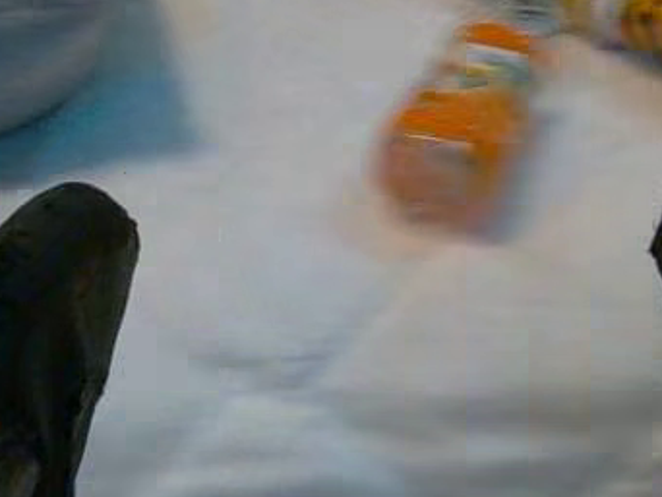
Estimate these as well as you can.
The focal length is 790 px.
Tell me the distance between the surface at (291, 80) and the surface at (531, 360).
Answer: about 21.7cm
Tell me the distance between the surface at (424, 323) and the surface at (419, 273).
Answer: about 2.3cm
Tell me the distance between the surface at (643, 474) and the surface at (604, 109).
Answer: about 17.0cm
Quick one: the surface at (604, 109) nearer the lens than the surface at (244, 478)? (Y/N)
Answer: N
